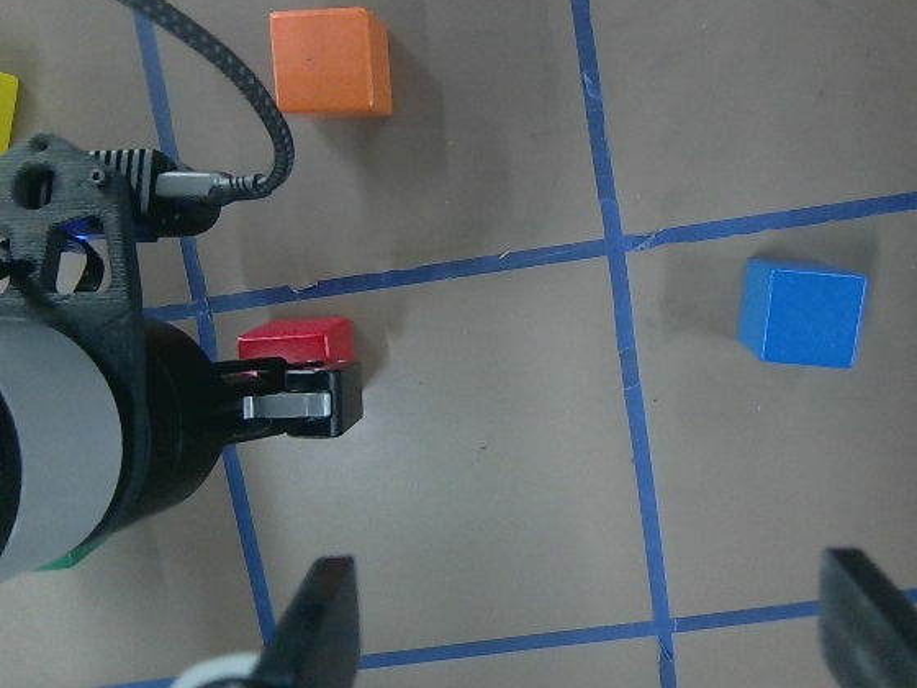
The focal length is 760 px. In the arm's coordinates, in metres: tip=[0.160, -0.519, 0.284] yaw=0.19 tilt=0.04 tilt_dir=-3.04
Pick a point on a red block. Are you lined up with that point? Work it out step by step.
Red block: at (321, 339)
Spot straight below the gripper: (570, 349)
Offset right in the image: about -0.133 m
Offset up in the image: about 0.014 m
Image right, in the arm's axes = (cos(yaw), sin(yaw)) = (cos(0.19), sin(0.19)) = (0.982, 0.189)
Image up, in the arm's axes = (-sin(yaw), cos(yaw)) = (-0.189, 0.982)
Move = offset right * image right + offset up * image up = -0.133 * (0.982, 0.189) + 0.014 * (-0.189, 0.982) = (-0.133, -0.011) m
Goal = tip + move = (0.160, -0.519) + (-0.133, -0.011) = (0.027, -0.530) m
Distance to move = sqrt((-0.133)^2 + (-0.011)^2) = 0.133 m
Lined up (within 0.02 m)? 0.133 >= 0.02, so no
